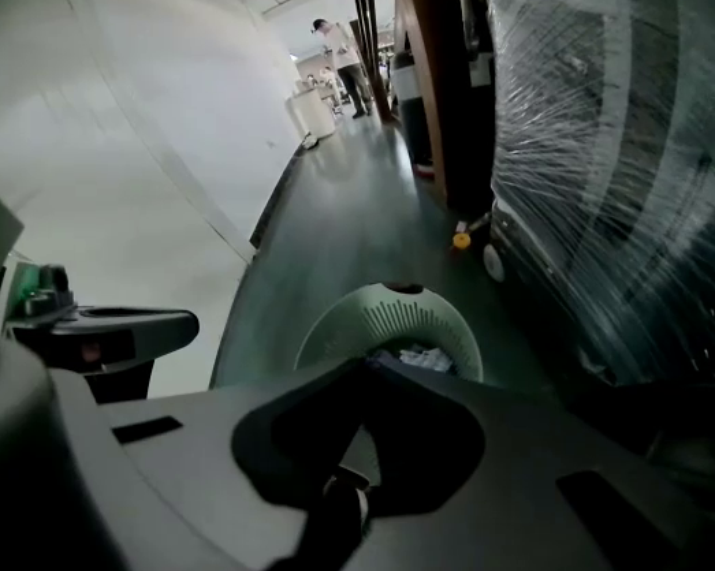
Question: Which of these is closer to the viewer: the spot at x=398, y=273 or the basket located at x=391, y=320?
Answer: The basket located at x=391, y=320

Question: Quick one: the spot at x=521, y=247 or the spot at x=399, y=150, which is farther out from the camera?
Answer: The spot at x=399, y=150

Question: What depth would a depth sensor at the camera report for the spot at x=223, y=85? Measure in inches. No need to be exact.
Answer: 40 inches

Question: Please verify whether the lens is less than 60 inches from the spot at x=178, y=237.
Answer: Yes

Question: What's the distance from my viewpoint to the spot at x=506, y=94? Measure in inches. No need to be exact.
Answer: 9 inches

Question: Estimate how far from the lens the spot at x=339, y=343 is. Measure in inches. No need to be exact.
Answer: 20 inches

